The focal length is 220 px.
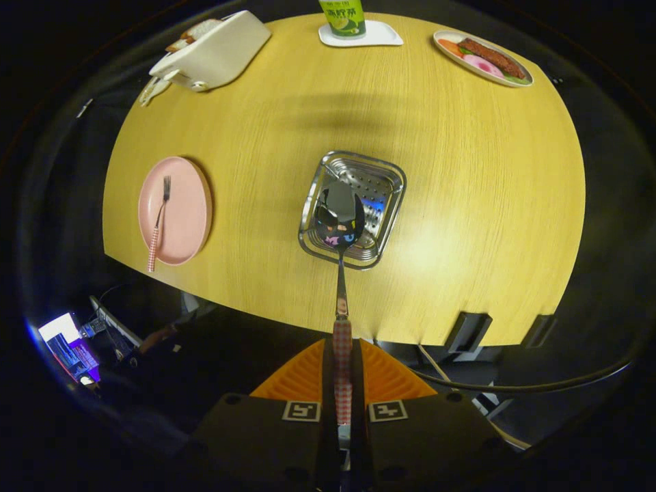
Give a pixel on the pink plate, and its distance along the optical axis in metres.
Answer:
(189,204), 0.318 metres

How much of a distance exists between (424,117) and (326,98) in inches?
5.32

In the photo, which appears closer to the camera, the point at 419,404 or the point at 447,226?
the point at 419,404

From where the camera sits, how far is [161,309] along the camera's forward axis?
1108 mm

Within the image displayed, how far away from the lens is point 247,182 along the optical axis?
29.8cm

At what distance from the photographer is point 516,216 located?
22.6cm

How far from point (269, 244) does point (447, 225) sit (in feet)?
0.79

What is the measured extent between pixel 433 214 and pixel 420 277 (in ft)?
0.31

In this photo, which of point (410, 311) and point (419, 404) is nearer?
point (419, 404)

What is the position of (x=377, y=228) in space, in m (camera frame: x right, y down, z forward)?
(0.059, -0.024, 0.264)

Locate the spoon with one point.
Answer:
(341, 225)

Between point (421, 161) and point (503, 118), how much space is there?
0.18 m

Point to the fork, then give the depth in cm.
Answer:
[156,229], 34.0 cm

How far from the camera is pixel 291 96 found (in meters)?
0.26

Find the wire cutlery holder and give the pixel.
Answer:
(381, 179)

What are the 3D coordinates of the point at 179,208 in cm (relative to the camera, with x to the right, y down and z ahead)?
(-26.2, -7.8, 32.5)

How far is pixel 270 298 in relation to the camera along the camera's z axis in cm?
33.0

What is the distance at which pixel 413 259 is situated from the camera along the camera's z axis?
269mm

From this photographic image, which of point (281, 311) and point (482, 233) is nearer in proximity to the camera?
point (482, 233)

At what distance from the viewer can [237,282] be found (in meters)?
0.34

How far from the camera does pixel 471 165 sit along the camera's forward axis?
22.7 centimetres
